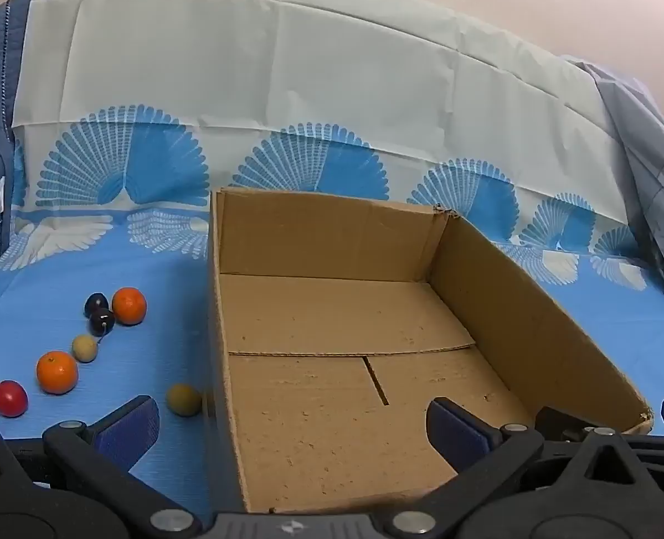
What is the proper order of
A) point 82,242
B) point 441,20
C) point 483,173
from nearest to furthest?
point 82,242 → point 441,20 → point 483,173

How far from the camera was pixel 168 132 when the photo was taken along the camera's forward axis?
0.556 metres

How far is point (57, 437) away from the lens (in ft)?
0.244

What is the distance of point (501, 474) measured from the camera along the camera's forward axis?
7.1 centimetres

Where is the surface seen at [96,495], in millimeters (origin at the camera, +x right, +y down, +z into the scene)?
(-44, 42, 59)

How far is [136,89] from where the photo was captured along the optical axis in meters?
0.518

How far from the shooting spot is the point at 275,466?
0.263m

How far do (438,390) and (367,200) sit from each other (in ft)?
0.703

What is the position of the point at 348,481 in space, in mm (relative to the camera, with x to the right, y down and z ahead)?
(14, 148, 263)

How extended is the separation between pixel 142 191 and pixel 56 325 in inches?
10.96

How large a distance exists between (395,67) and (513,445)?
2.206 ft

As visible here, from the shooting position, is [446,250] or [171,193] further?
[171,193]

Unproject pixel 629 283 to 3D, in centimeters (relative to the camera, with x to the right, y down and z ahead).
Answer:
(70.4, 1.7, 78.4)

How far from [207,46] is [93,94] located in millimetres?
185

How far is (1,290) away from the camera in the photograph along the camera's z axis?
382 millimetres

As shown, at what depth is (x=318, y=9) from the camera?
22.27 inches

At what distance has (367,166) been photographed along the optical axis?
0.673 m

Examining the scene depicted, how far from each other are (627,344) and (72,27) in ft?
3.307

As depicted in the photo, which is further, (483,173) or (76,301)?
(483,173)

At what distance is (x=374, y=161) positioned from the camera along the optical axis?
2.209ft

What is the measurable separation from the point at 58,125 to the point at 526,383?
68.1 cm

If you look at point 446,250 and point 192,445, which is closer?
point 192,445

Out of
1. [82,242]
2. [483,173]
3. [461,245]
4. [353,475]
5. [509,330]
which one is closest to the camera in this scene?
[353,475]
